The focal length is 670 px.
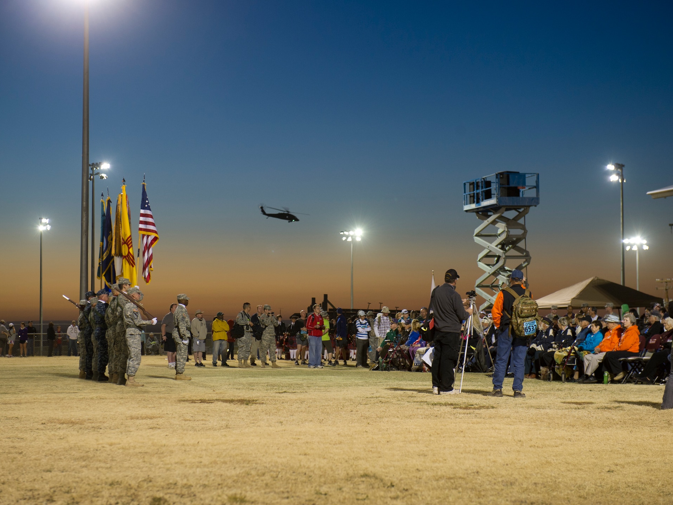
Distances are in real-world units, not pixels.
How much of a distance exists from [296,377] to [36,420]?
27.0ft

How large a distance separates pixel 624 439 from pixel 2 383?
12210mm

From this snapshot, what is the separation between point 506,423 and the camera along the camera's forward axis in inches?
310

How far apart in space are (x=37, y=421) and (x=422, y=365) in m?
12.3

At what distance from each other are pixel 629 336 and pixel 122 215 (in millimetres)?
15780

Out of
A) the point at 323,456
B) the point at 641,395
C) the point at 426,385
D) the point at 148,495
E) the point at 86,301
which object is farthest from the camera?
the point at 86,301

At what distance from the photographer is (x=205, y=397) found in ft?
35.8

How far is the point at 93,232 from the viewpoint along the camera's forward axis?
29.8m

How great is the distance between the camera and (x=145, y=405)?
31.8 ft

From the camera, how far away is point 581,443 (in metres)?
6.58

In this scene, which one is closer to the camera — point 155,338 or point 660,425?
point 660,425

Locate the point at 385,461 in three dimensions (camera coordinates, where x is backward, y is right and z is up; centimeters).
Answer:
(-568, 42, -176)

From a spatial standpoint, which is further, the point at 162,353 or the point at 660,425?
the point at 162,353

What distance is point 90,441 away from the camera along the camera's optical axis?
21.7 ft

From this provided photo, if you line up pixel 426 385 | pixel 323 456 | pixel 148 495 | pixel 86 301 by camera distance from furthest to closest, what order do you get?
1. pixel 86 301
2. pixel 426 385
3. pixel 323 456
4. pixel 148 495

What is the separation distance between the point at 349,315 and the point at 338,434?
88.6 feet

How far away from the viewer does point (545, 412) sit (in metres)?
8.93

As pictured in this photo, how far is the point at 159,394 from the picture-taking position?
37.7ft

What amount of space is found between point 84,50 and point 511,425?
1657cm

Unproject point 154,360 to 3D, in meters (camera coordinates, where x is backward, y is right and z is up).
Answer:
(-25.24, -6.78, -4.04)

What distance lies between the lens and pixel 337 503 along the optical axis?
4.43m

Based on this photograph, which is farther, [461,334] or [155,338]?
[155,338]

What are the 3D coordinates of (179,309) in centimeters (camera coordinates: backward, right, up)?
(-1432, -332, -121)
